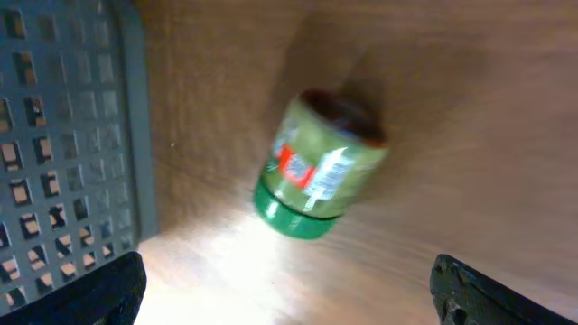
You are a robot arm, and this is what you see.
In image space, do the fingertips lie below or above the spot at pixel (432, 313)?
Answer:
Above.
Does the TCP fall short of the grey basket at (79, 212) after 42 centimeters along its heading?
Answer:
No.
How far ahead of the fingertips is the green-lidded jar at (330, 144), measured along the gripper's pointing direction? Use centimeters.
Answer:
8.6 centimeters.
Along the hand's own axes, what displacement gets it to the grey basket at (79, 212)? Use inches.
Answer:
Left by 9.2 inches, then down by 4.6 inches, then forward by 7.9 inches.
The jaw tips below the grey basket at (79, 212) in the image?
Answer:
Yes.
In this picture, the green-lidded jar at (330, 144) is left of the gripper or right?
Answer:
Right.
